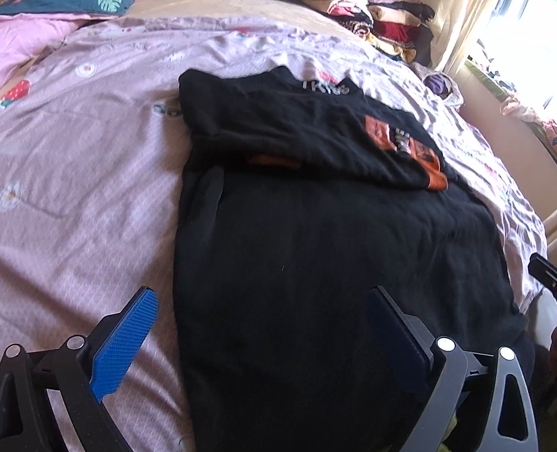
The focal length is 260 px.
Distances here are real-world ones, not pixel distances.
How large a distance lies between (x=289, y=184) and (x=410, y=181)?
14.9 cm

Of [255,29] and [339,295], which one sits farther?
[255,29]

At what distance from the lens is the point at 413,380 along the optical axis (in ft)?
0.215

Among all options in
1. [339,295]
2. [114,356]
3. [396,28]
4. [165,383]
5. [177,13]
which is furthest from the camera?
[396,28]

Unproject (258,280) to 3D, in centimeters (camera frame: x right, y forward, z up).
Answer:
(-1.3, 15.9, -3.4)

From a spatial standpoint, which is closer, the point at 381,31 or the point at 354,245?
the point at 354,245

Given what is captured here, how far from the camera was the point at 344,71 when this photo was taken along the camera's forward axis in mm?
492

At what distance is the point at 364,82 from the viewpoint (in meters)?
0.472

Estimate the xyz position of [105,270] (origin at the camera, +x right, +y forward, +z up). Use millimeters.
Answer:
(-109, 135, -30)

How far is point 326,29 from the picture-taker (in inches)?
33.86

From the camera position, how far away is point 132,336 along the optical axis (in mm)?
82

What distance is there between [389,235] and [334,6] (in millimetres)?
1723

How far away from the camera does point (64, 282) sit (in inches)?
4.69

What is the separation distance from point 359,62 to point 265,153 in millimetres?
584

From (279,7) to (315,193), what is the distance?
1422 millimetres

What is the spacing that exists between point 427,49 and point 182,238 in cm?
217.6

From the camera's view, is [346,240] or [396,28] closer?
[346,240]

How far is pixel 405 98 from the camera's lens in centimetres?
50.7

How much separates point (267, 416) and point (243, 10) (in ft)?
3.966

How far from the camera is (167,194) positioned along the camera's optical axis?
0.615ft

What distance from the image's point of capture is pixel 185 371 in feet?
0.397

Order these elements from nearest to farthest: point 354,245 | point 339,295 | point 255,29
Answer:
point 339,295, point 354,245, point 255,29

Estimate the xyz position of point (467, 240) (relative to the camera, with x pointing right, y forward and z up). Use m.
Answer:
(0.231, 0.252, -0.020)
